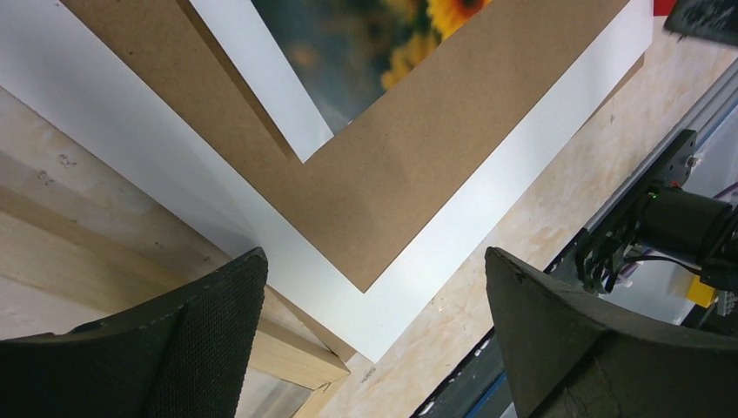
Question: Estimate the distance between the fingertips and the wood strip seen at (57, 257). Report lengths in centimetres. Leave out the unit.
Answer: 10.0

